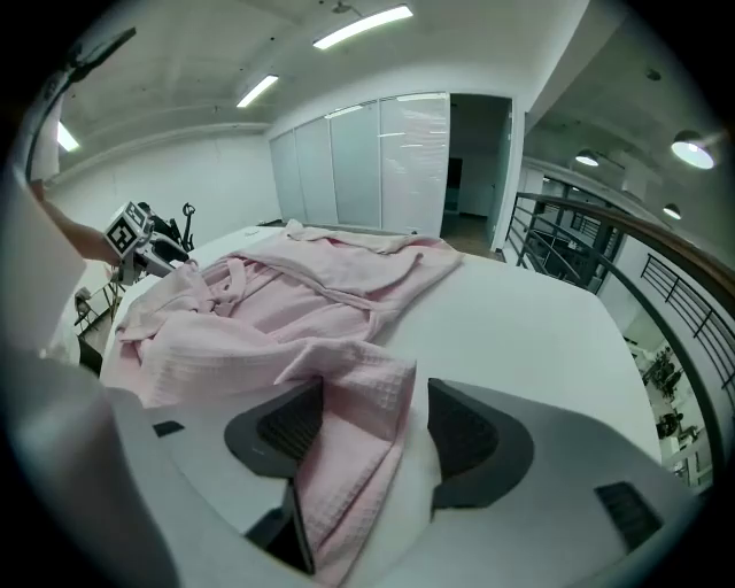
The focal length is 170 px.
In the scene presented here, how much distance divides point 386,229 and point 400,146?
4.867 ft

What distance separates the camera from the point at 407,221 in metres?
2.958

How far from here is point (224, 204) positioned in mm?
2889

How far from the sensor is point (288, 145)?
2877 millimetres

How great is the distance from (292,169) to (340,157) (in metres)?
1.307

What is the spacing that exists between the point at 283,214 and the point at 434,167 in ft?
12.078

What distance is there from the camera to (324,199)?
10.892 ft

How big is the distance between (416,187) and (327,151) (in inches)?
74.34

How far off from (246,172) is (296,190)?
1.301 m

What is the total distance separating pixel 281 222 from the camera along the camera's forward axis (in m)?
4.074

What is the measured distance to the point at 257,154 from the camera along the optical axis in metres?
2.882

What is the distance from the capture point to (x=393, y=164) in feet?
8.265

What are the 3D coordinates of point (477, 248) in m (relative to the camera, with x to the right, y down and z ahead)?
(1.590, -0.707, 2.382)

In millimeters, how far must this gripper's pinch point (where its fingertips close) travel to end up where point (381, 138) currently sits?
3479

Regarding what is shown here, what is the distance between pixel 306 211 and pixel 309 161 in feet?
3.700

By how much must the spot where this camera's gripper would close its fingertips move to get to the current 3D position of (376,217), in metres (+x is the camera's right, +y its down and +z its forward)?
(0.051, -1.522, 3.024)

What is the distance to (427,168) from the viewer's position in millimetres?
2376

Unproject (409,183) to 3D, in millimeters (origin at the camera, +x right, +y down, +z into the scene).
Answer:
(602, -1889, 2600)

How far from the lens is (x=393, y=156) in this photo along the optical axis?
96.04 inches

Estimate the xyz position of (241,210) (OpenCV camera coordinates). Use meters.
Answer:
(-3.094, -1.965, 3.228)
